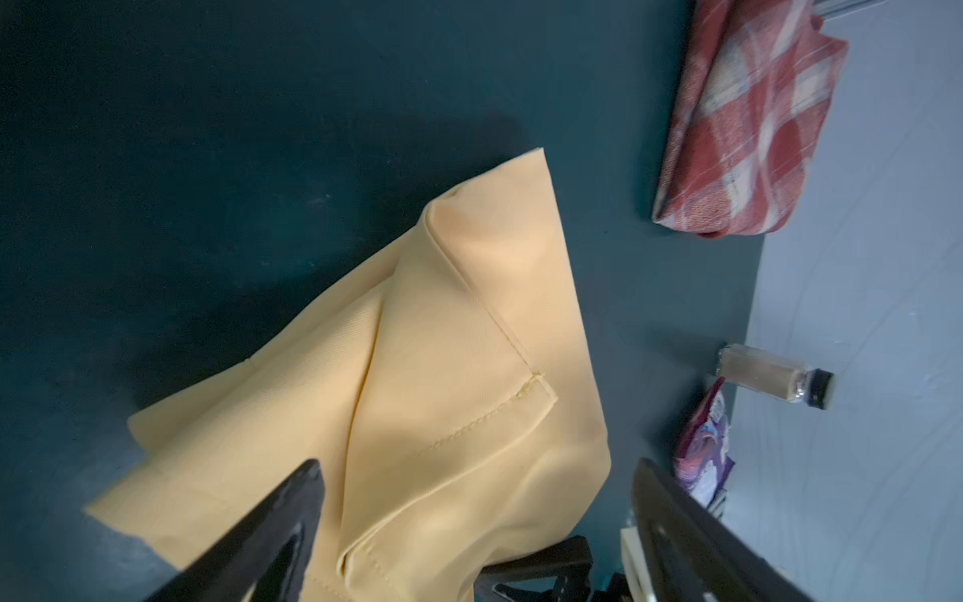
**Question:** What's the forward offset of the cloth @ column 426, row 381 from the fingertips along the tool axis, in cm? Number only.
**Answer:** 5.3

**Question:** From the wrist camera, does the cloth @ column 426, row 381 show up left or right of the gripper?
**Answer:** left

